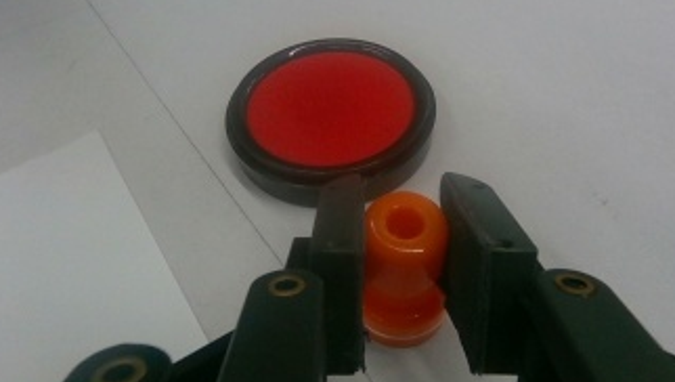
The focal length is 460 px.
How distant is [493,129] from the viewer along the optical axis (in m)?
0.15

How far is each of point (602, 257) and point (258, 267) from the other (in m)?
0.10

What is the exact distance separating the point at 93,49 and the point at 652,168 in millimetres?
223

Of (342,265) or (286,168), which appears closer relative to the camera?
(342,265)

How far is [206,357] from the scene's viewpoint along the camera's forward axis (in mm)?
66

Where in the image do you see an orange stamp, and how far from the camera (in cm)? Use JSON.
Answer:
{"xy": [401, 271], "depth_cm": 8.7}

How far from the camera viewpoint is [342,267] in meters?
0.07

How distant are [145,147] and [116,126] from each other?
0.02m

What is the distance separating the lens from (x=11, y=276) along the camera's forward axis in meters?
0.14

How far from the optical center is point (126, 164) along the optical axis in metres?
0.16

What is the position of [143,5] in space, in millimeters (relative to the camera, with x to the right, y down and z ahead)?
(-92, -89, 221)

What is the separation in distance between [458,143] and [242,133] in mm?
71

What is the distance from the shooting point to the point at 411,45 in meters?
0.19

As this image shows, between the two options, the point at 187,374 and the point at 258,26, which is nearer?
the point at 187,374

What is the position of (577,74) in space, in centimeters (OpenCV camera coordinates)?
(9.2, -4.4, 16.8)

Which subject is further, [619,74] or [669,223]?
[619,74]

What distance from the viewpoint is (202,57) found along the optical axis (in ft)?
0.63

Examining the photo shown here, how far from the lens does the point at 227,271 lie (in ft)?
0.43
